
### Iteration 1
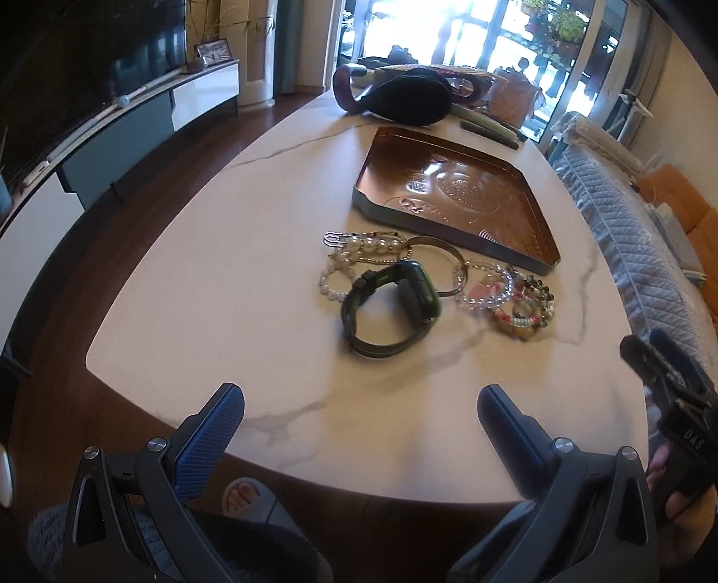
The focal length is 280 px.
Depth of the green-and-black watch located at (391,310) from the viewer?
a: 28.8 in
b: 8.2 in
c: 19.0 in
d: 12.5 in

b

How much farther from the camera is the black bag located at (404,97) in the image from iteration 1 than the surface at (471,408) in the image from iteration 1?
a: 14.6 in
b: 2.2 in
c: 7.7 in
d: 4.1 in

c


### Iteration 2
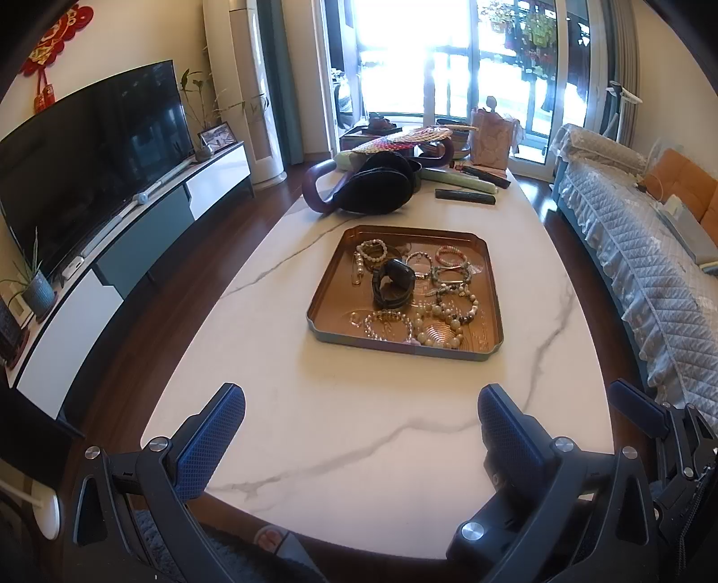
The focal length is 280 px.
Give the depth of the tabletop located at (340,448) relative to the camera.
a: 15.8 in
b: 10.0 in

b

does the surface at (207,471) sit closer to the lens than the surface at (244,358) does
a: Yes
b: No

a

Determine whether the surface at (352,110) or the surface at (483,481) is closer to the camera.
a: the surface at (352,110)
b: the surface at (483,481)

b

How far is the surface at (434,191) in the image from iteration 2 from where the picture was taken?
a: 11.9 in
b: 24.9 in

b

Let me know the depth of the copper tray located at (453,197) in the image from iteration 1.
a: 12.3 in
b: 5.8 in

a

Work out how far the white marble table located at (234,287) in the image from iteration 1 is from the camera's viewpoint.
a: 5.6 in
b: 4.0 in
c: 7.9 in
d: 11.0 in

c

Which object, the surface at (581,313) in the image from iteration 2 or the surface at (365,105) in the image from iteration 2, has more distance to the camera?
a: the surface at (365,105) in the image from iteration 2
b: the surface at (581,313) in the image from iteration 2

a

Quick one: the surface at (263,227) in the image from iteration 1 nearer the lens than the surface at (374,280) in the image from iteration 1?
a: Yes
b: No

b

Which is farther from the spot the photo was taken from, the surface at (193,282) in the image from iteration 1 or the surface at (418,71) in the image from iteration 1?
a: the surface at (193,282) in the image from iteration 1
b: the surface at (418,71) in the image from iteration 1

b

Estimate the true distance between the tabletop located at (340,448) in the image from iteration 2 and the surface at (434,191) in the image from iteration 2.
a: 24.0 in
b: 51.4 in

a

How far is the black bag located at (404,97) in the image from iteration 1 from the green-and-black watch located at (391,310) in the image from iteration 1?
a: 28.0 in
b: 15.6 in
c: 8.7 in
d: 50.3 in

b

